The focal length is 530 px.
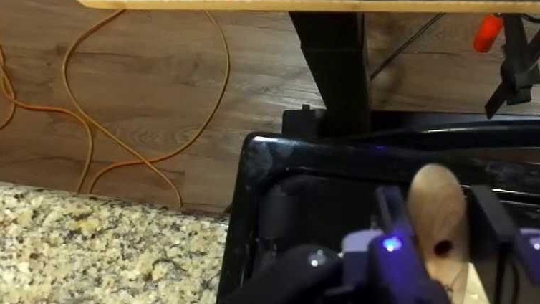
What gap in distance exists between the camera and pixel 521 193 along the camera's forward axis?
33.8 cm

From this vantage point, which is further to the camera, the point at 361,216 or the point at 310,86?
the point at 310,86

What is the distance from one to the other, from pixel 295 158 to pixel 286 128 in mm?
887

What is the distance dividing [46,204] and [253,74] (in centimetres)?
95.6

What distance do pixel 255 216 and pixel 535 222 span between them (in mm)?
195

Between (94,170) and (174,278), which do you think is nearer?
(174,278)

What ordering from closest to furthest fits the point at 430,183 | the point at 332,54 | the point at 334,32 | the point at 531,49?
1. the point at 430,183
2. the point at 531,49
3. the point at 334,32
4. the point at 332,54

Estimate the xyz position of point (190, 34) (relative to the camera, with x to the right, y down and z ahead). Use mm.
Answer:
(-205, -308, 1443)

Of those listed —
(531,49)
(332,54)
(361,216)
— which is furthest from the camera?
(332,54)

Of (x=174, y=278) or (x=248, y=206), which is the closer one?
(x=248, y=206)

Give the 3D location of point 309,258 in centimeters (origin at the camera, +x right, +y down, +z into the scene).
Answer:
(0.9, 2.4, 11.8)

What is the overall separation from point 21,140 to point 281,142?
1.284 meters

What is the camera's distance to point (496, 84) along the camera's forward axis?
1.241 metres

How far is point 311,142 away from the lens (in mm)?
380

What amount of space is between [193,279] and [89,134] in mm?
1099

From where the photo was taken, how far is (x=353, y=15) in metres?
0.571

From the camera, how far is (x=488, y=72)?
4.108 feet

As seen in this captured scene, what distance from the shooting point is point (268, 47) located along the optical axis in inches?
54.82

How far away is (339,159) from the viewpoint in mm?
371

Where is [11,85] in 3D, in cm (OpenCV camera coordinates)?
(-68.0, -17.4, 152.3)

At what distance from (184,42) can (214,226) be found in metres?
1.075

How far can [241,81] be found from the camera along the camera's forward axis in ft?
4.562

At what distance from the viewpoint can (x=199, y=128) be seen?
4.564 ft
